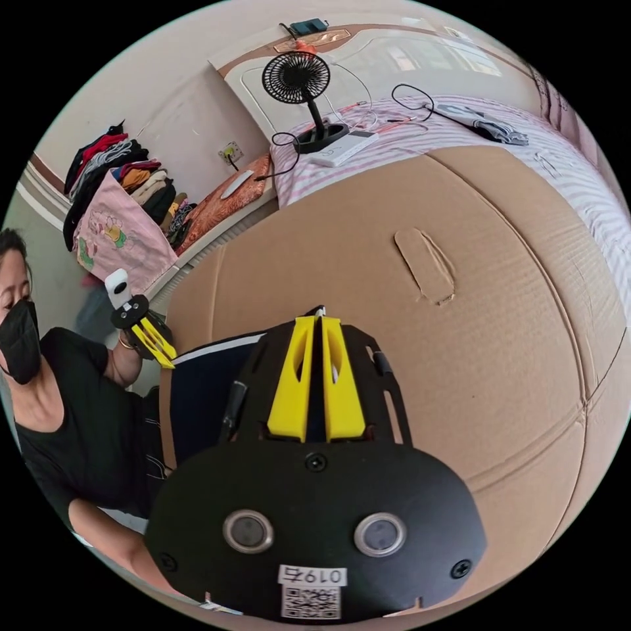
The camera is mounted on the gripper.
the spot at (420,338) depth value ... 205 mm
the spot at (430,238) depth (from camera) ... 247 mm
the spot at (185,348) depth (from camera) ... 418 mm
